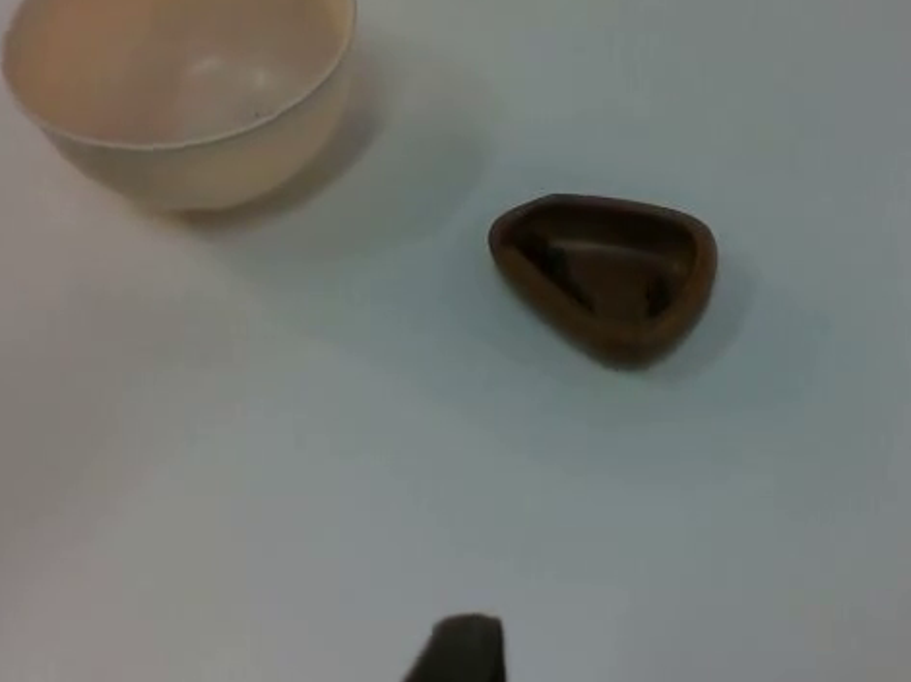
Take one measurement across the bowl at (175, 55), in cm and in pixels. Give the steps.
True size ≈ 13.8 cm
Edges: (2, 66), (345, 66)
Size in the image = 345 - 2 = 343 px
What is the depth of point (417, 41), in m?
0.59
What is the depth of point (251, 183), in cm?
48.2
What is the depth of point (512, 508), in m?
0.43
